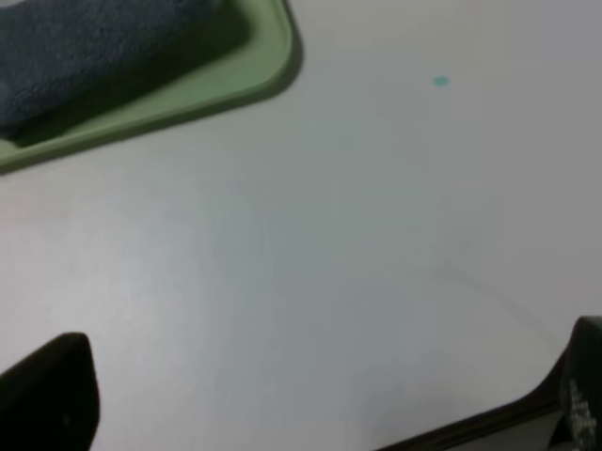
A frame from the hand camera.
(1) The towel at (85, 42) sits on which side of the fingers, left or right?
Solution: Left
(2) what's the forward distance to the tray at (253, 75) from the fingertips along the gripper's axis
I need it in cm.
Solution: 26.4 centimetres
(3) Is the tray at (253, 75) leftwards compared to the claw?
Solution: Yes
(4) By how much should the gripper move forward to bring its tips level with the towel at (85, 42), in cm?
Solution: 23.4 centimetres
